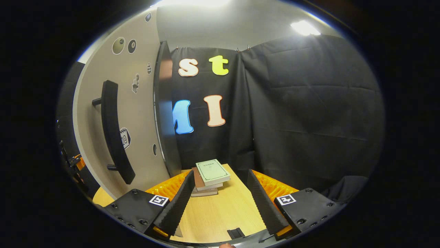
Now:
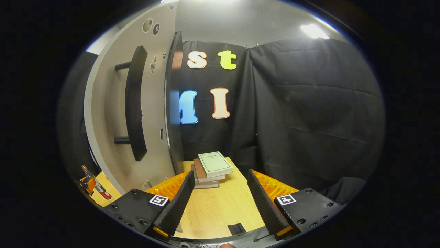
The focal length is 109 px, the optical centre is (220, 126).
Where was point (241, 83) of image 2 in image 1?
[234, 88]
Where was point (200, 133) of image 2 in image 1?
[196, 142]
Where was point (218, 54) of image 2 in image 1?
[210, 60]
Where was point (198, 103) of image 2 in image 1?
[192, 112]
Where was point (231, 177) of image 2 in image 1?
[229, 184]
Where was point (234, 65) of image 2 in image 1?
[226, 70]
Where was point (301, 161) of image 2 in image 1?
[300, 163]
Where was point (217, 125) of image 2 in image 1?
[212, 133]
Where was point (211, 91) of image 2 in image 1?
[205, 99]
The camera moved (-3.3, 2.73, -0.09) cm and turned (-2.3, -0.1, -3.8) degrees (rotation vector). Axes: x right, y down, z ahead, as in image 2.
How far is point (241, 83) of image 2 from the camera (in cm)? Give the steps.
Same point in image 1: (234, 88)
Lens distortion: too large to triangulate
Depth by eye ~ 88.7 cm
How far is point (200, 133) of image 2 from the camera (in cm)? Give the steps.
Same point in image 1: (196, 142)
Lens distortion: small
With the camera's turn undone = (196, 142) rotated by (2.3, 0.1, 3.8) degrees = (195, 136)
Disparity in x = 195 - 200 = -5 px, too small to triangulate
Depth by eye ~ 82.1 cm
